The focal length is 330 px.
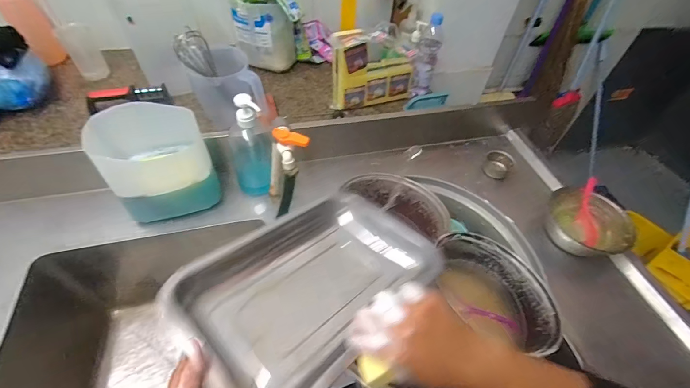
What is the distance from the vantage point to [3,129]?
84.6 cm

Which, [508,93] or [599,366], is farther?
[508,93]

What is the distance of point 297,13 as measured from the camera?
37.16 inches

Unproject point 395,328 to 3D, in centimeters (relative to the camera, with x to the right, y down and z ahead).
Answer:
(4.5, 12.0, 29.1)

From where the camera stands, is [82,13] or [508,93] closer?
[82,13]

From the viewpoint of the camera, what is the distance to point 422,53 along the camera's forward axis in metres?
0.947

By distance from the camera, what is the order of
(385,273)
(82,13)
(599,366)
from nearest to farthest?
(385,273)
(599,366)
(82,13)

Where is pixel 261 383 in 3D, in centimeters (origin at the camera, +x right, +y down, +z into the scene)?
(-8.2, 18.6, 32.0)

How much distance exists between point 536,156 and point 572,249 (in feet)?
1.023

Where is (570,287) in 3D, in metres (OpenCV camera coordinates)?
(0.464, 0.193, 0.671)

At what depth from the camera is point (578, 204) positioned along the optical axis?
2.414 feet

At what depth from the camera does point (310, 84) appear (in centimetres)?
104.2

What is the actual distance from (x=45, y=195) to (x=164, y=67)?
1.555 feet

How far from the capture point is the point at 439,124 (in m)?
0.971

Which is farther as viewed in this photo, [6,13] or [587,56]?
[587,56]

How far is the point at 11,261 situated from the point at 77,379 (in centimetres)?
30.9

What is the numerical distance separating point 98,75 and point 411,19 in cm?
99.7

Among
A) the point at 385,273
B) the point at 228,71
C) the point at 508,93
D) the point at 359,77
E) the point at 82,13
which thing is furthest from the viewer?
the point at 508,93

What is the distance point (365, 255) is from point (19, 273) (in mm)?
691

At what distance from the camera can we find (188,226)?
2.442ft

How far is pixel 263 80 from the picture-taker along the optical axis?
1.049 meters

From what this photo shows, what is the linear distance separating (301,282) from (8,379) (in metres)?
0.567

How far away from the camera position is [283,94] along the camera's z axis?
1.004 meters
